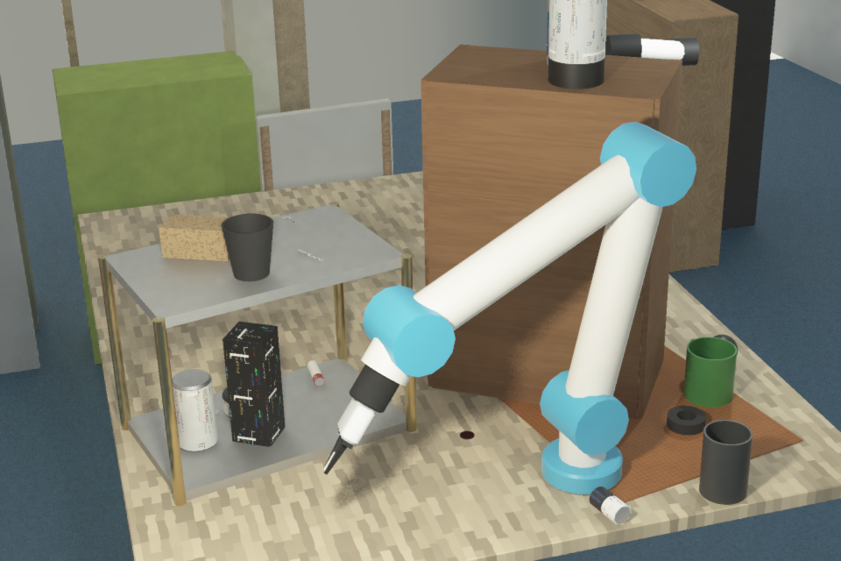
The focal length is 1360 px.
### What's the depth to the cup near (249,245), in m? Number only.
2.05

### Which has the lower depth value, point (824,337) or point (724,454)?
point (724,454)

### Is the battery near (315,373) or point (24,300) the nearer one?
battery near (315,373)

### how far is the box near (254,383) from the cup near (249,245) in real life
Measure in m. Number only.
0.25

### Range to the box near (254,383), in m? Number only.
2.17

